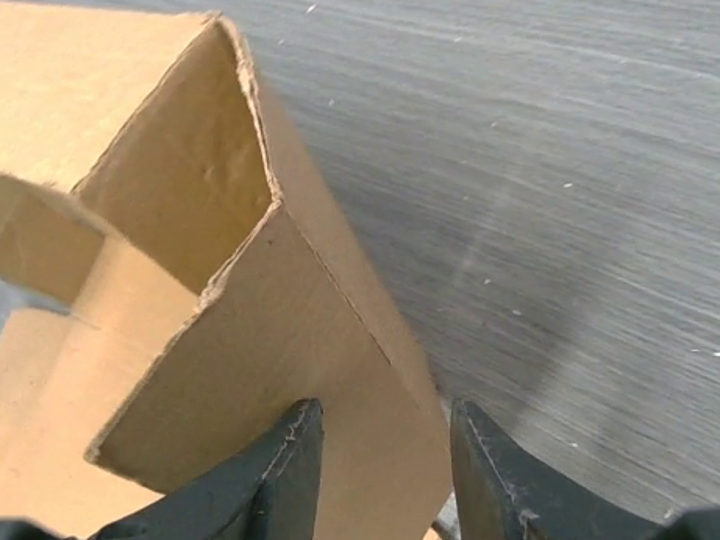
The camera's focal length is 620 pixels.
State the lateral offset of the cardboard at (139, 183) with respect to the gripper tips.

58 millimeters to the left.

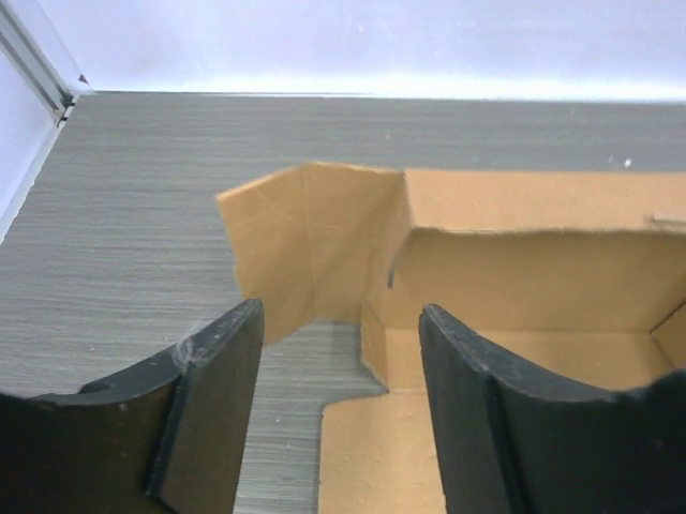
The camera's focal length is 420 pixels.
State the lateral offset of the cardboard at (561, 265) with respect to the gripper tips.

167 millimeters to the right.

